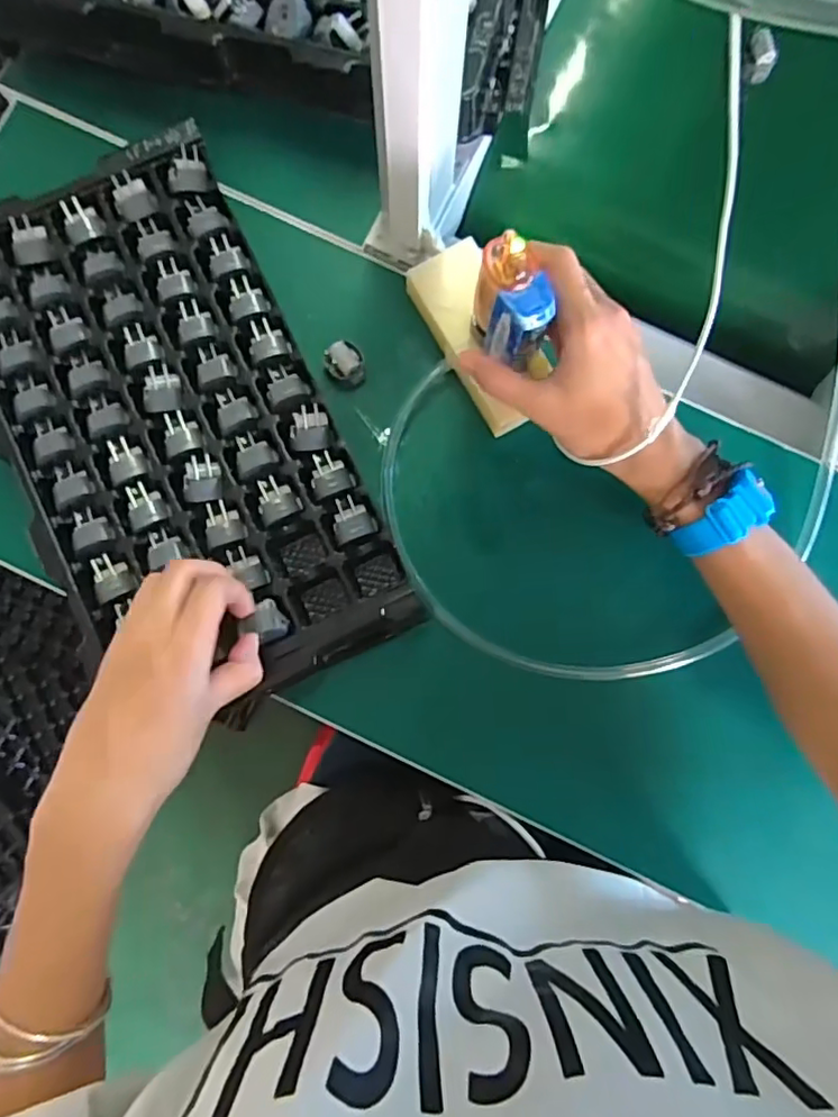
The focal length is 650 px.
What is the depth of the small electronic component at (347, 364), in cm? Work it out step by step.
Edge pixels: (344, 340), (344, 387)
Real size ≈ 3.1 cm
Apparent size = 387 - 340 = 47 px
Depth = focal length * real size / apparent size = 650 * 3.1 / 47 = 42.9 cm
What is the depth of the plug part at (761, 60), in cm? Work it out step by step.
Edge pixels: (764, 27), (758, 85)
Real size ≈ 4.1 cm
Apparent size = sqrt((764 - 758)^2 + (85 - 27)^2) = 58 px
Depth = focal length * real size / apparent size = 650 * 4.1 / 58 = 45.9 cm
